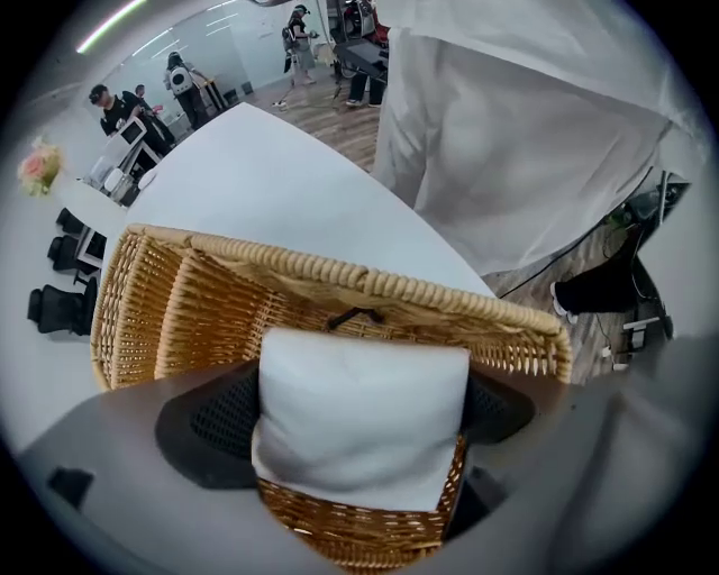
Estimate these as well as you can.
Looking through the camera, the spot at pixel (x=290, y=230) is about 6.5 in away.
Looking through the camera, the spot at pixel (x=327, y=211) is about 6.7 in away.
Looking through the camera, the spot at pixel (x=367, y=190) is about 7.0 in away.
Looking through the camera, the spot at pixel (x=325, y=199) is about 6.9 in away.
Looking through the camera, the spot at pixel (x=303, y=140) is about 8.3 in away.
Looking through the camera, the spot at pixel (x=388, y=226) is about 6.5 in away.
